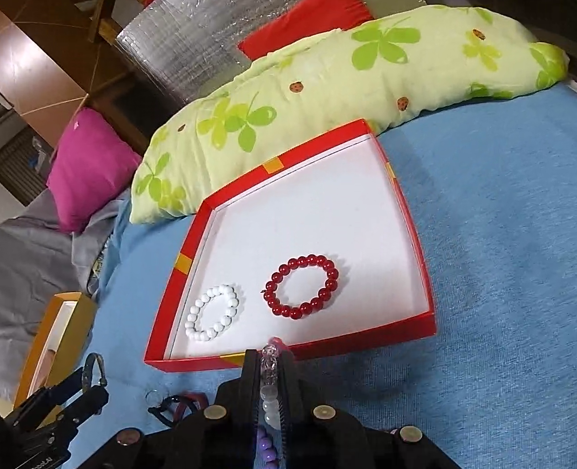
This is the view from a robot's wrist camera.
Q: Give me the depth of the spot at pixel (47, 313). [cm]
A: It's 52.4 cm away.
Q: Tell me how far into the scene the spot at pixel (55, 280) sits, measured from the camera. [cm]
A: I'd estimate 62.6 cm.
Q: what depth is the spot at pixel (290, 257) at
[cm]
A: About 26.2 cm from the camera.
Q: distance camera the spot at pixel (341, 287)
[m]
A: The spot at pixel (341, 287) sits about 0.209 m away.
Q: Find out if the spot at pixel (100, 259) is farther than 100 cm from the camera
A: No
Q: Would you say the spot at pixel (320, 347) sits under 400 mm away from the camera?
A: Yes
